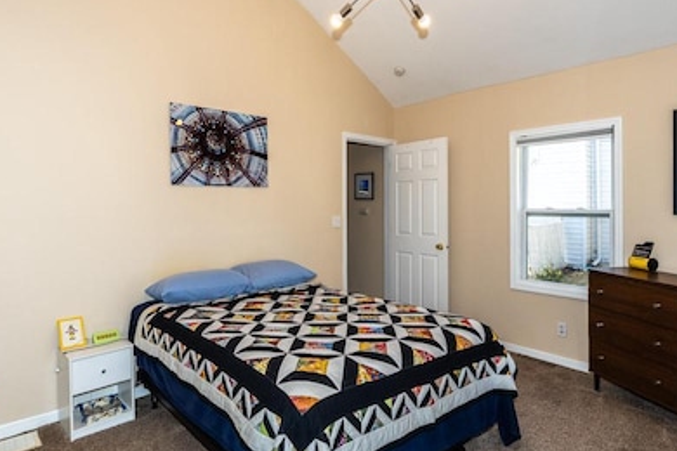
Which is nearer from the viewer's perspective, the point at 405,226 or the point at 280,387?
the point at 280,387

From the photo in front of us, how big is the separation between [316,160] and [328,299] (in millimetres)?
1664

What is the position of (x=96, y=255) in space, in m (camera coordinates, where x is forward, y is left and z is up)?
(3.02, 1.60, -0.21)

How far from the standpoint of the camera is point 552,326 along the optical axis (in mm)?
4005

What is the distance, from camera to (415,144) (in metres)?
4.87

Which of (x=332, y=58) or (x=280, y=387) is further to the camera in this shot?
(x=332, y=58)

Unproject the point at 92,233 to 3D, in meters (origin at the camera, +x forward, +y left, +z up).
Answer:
(3.01, 1.61, -0.06)

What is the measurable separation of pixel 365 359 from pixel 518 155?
2.89 metres

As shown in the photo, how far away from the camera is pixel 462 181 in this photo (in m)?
4.68

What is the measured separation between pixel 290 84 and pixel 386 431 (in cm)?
321

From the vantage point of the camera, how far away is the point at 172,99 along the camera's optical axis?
11.3ft

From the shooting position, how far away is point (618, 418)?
2944 mm

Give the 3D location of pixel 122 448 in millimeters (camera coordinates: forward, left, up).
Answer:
(2489, 1218, -1256)

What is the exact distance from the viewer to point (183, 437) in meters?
2.61

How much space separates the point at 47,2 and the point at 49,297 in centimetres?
178

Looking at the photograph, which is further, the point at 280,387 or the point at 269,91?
the point at 269,91

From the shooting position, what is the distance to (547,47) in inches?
151

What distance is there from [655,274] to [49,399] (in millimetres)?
3996

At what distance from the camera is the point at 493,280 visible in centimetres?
442

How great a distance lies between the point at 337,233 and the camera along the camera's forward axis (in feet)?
15.1

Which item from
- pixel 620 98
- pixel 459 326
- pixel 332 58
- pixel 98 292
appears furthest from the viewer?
pixel 332 58

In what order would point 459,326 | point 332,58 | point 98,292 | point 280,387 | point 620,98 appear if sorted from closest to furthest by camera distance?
point 280,387
point 459,326
point 98,292
point 620,98
point 332,58

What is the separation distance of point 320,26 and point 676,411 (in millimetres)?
4013
